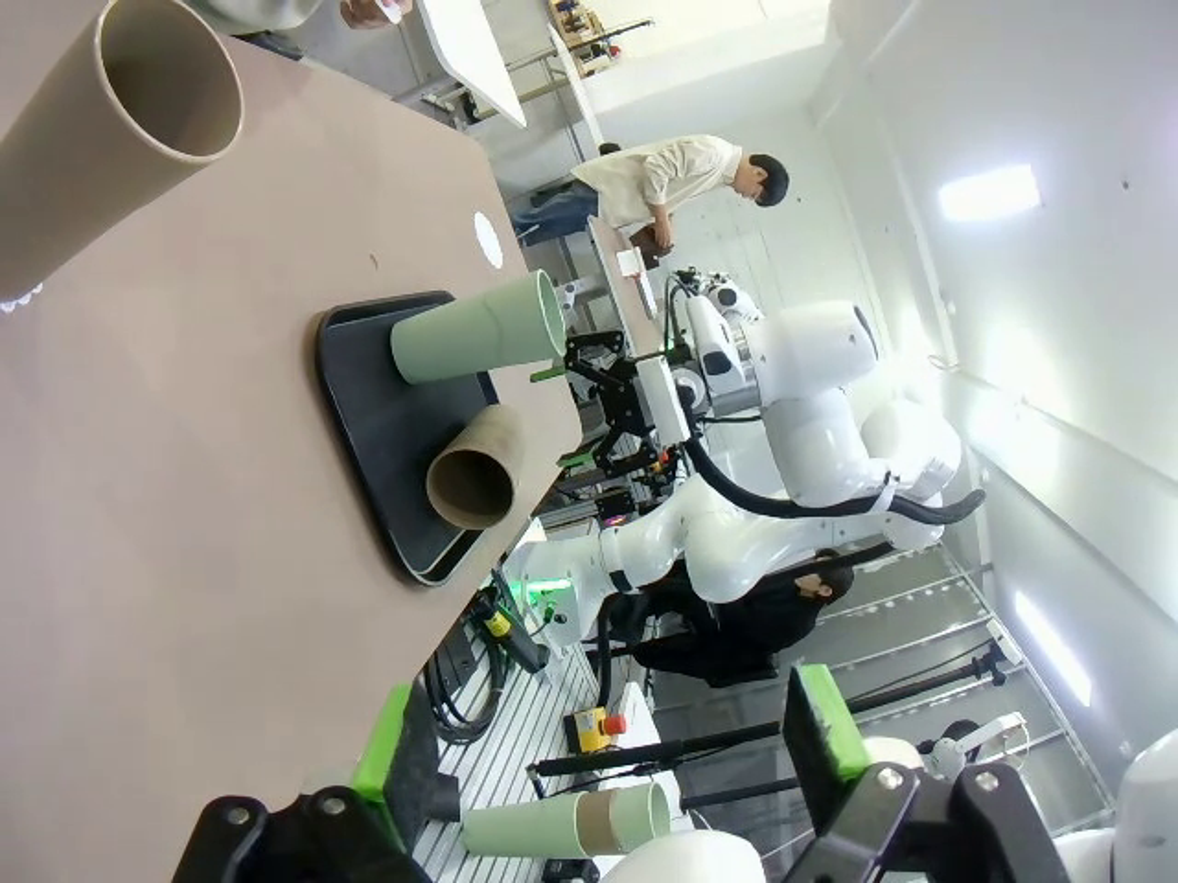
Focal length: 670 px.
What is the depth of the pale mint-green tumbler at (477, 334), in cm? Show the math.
True span ≈ 7.0 cm
Opposite edges: (466, 299), (489, 369)
Span in pixels = sqrt((489 - 466)^2 + (369 - 299)^2) = 74 px
Depth = focal length * true span / span in pixels = 670 * 7.0 / 74 = 63.4 cm
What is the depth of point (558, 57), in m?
3.655
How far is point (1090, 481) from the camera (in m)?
2.306
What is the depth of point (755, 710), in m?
3.745
